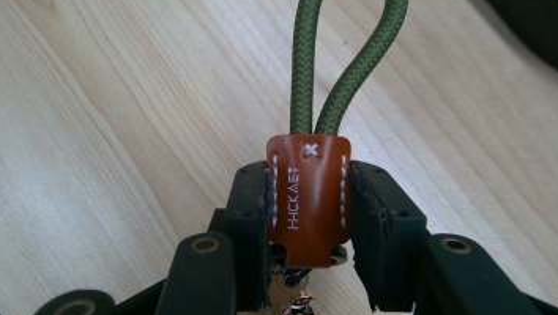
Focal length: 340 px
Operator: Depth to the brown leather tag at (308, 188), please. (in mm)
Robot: 83 mm
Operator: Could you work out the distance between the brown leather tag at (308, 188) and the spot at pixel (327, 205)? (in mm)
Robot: 6 mm
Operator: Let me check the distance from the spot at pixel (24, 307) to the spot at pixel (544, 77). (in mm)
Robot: 276 mm
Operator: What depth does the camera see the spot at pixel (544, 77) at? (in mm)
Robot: 172 mm
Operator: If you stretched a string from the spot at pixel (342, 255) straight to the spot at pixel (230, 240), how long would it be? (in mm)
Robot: 30 mm
